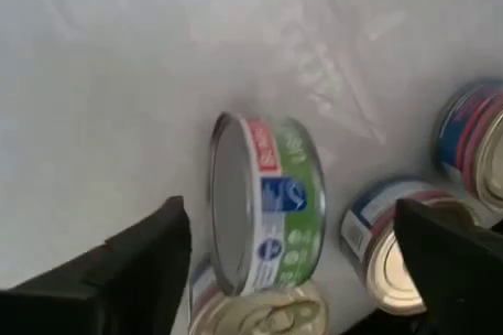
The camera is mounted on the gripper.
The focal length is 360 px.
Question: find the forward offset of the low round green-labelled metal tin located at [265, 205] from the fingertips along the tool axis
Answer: Approx. 2.0 centimetres.

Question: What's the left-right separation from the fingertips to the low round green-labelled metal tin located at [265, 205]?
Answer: Left: 1.1 centimetres.

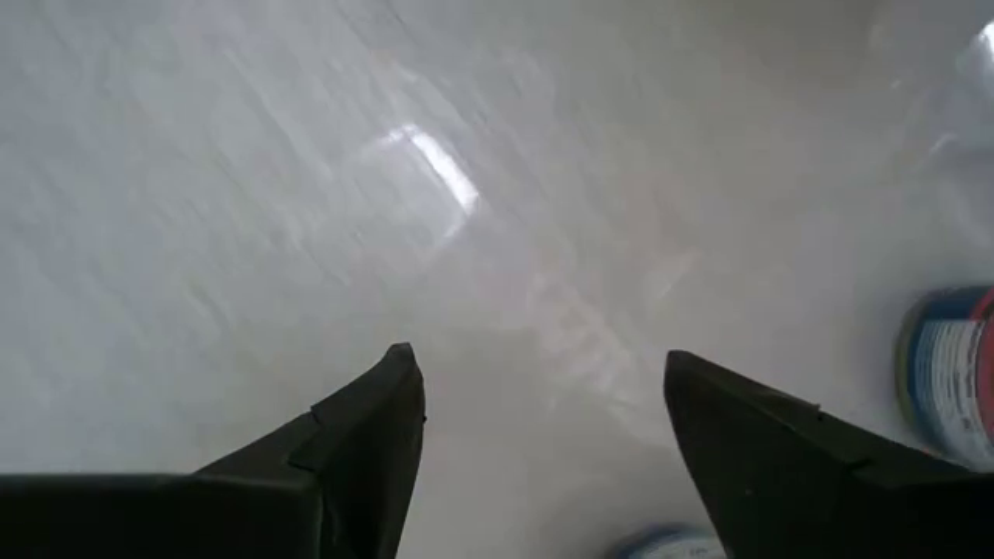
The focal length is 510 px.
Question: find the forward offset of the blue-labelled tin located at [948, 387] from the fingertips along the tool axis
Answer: Approx. 7.1 centimetres.

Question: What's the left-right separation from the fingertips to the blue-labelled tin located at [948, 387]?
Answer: Right: 16.1 centimetres.

